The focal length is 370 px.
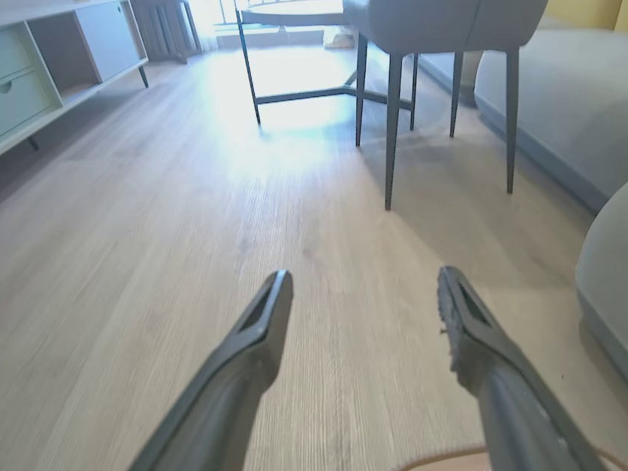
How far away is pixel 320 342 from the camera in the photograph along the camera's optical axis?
0.724 metres

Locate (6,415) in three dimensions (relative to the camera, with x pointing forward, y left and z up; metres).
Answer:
(0.711, 0.538, -0.317)

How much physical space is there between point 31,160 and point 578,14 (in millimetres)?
2520

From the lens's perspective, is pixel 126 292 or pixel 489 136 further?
pixel 489 136

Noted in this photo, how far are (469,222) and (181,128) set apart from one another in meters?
1.433

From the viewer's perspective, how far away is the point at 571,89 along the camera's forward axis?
0.891m

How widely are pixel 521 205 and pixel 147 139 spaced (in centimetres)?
156.1

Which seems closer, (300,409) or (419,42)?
(300,409)

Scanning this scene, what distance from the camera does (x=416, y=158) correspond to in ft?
4.241

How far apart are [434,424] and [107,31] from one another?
7.607 ft

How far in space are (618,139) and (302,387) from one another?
34.50 inches

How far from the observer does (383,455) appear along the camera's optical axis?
1.752 ft

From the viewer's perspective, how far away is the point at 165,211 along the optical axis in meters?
1.219

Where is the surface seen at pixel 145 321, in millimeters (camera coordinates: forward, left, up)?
(848, 356, -183)

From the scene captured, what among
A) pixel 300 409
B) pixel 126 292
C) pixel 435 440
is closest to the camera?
pixel 435 440

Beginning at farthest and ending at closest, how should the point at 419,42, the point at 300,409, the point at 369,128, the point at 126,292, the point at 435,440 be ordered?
the point at 369,128 > the point at 126,292 > the point at 419,42 > the point at 300,409 > the point at 435,440

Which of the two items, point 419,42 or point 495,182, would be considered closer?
point 419,42

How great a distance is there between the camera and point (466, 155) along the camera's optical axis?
4.182 feet

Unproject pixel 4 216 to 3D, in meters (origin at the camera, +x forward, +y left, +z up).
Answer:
(1.317, 0.990, 0.061)

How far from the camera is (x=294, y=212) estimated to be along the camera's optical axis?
111.6 centimetres

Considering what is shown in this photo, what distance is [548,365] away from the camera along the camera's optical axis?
59.0cm

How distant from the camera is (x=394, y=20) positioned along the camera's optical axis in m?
0.804

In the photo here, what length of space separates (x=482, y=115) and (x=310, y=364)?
4.594 ft
